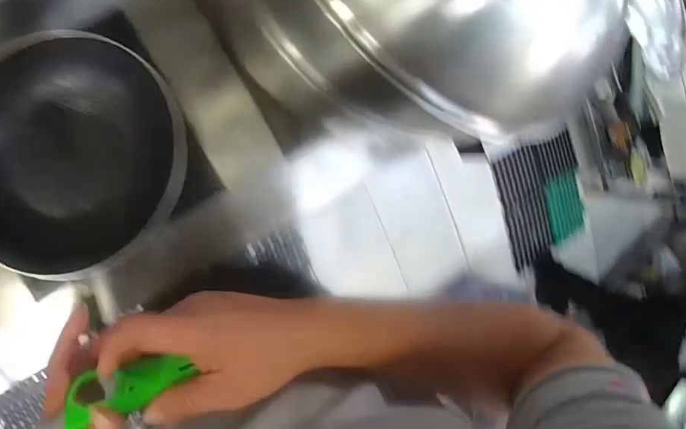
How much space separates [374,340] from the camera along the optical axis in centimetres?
33.8

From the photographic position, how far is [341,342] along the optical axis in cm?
33.6

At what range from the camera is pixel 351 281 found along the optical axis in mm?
1780

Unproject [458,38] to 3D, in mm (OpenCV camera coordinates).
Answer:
(114, -165, 402)

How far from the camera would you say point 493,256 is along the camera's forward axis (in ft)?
6.357

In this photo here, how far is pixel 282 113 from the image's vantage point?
62.0cm

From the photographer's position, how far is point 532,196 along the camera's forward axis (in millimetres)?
2053

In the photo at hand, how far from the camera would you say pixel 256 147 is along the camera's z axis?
62.1 cm

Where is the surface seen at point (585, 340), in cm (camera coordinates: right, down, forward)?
(21.6, 9.3, 35.0)

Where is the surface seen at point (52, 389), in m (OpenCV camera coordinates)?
(-0.205, 0.122, 0.265)

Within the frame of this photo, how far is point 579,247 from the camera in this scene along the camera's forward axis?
7.132ft

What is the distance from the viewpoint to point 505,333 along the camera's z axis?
34.1 centimetres
